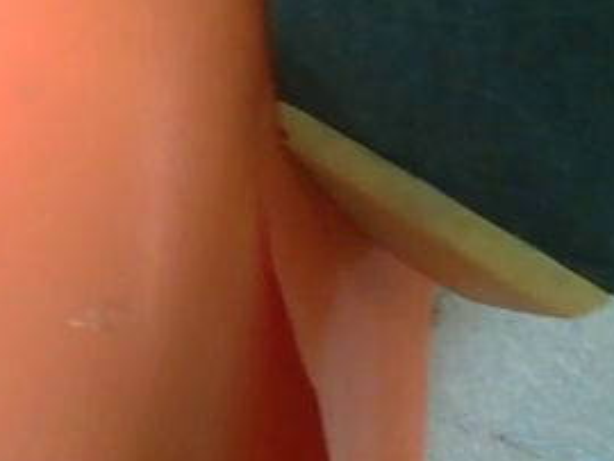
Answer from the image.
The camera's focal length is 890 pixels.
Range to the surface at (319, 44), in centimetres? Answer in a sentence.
The range from the camera to the surface at (319, 44) is 8.2 cm.
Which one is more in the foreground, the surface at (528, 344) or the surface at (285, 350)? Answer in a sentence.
Of the surface at (285, 350) and the surface at (528, 344), the one nearer the lens is the surface at (285, 350).
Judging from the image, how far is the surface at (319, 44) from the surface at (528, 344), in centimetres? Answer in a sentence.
A straight line from the surface at (319, 44) to the surface at (528, 344) would be 7.5 cm long.
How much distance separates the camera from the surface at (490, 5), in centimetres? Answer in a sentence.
The estimated depth of the surface at (490, 5) from the camera is 7.1 cm.
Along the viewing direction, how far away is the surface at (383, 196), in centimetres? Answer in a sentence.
Looking through the camera, the surface at (383, 196) is about 8.7 cm away.
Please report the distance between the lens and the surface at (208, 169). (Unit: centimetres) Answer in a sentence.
The camera sees the surface at (208, 169) at a depth of 8.6 cm.
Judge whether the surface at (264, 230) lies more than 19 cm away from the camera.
No.
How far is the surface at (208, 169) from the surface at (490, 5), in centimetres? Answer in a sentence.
The estimated distance from the surface at (490, 5) to the surface at (208, 169) is 3.0 cm.
